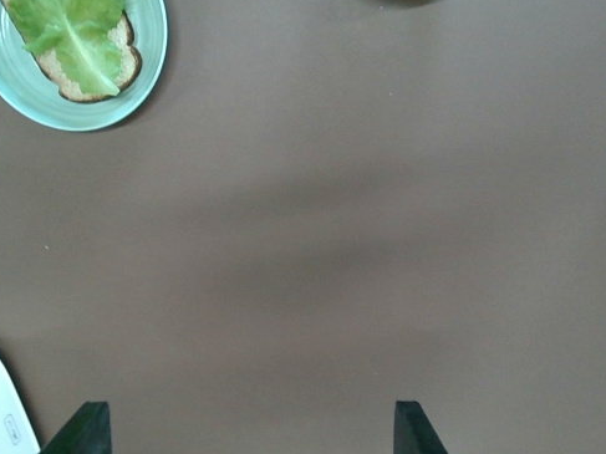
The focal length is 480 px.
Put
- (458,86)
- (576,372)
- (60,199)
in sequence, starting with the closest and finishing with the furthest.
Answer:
(458,86)
(60,199)
(576,372)

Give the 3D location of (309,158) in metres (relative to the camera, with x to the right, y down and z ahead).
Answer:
(0.006, -0.071, 0.506)

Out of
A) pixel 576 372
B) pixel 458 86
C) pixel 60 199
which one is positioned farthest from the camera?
pixel 576 372

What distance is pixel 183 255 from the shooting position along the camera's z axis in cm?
53.8

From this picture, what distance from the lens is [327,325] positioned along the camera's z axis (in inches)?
21.92

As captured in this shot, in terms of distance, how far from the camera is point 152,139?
50.5 centimetres

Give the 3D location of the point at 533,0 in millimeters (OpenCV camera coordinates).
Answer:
(217, -214, 463)

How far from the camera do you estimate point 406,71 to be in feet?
1.580

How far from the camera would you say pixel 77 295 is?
555 millimetres

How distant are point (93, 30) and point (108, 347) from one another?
14.06 inches

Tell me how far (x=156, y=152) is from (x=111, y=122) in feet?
0.176

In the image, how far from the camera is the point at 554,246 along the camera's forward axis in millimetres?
527

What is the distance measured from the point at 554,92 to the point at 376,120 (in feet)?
0.577

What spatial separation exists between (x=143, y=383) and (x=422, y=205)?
0.394 metres

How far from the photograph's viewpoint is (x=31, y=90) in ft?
1.586

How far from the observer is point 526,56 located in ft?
1.562

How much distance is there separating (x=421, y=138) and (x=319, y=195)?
0.120m

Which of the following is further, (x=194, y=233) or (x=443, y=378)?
(x=443, y=378)

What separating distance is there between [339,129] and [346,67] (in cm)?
6.1

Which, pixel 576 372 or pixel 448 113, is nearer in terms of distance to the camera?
pixel 448 113

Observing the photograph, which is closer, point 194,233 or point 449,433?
point 194,233

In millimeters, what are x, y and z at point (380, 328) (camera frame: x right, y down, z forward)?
(88, 117, 557)

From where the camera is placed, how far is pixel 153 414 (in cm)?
59.7
